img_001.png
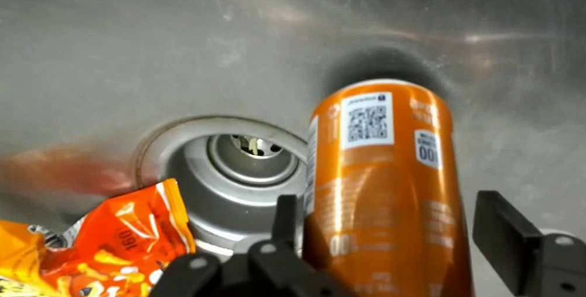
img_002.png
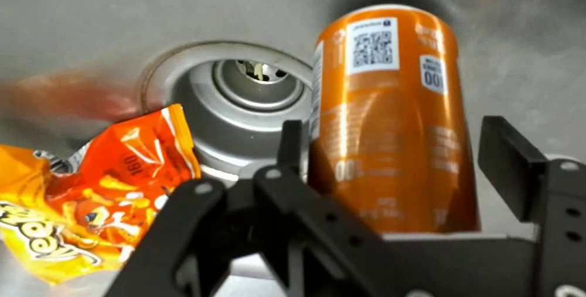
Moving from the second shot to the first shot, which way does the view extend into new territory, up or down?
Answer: Up
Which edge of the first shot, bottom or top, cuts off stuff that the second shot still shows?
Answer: Bottom
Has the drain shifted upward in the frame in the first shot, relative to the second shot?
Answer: No
